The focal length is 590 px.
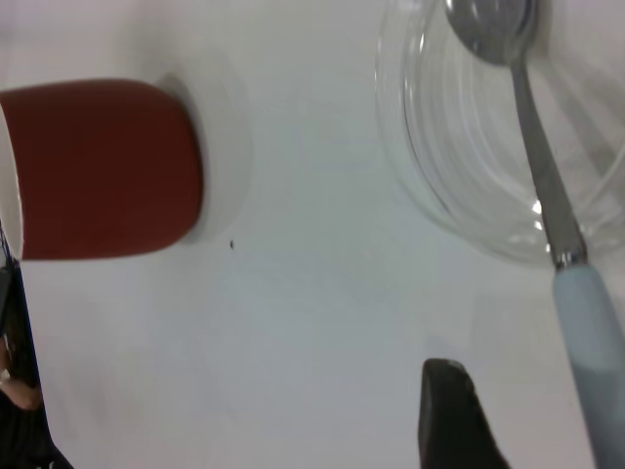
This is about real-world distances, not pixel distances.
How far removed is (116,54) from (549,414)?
342 millimetres

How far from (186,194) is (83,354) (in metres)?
0.37

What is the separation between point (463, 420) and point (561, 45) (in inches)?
3.78

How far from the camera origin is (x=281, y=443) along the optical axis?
0.945 feet

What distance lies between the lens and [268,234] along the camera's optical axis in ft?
0.88

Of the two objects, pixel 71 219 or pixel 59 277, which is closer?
pixel 71 219

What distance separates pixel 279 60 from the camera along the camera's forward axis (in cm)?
24.1

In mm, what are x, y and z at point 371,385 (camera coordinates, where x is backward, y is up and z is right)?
(-224, -55, 24)

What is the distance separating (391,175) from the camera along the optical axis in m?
0.20

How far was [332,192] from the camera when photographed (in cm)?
22.5

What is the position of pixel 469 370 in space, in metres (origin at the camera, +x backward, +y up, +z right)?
(-0.184, -0.040, 0.050)

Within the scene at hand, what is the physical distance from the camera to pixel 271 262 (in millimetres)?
270

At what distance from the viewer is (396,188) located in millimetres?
197

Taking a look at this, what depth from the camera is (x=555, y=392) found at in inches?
6.30

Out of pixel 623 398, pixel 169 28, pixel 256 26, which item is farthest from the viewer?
pixel 169 28

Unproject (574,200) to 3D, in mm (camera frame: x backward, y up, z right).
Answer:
(-147, 10, 66)

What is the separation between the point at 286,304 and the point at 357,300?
5.1 centimetres

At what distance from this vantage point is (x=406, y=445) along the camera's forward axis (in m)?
0.21

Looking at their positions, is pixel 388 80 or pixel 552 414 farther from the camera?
pixel 388 80

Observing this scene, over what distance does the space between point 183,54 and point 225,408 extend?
19.5 cm

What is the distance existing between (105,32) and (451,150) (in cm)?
30.7

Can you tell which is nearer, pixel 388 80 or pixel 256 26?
pixel 388 80

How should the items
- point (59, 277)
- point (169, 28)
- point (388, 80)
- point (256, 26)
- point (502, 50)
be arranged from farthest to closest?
point (59, 277), point (169, 28), point (256, 26), point (388, 80), point (502, 50)
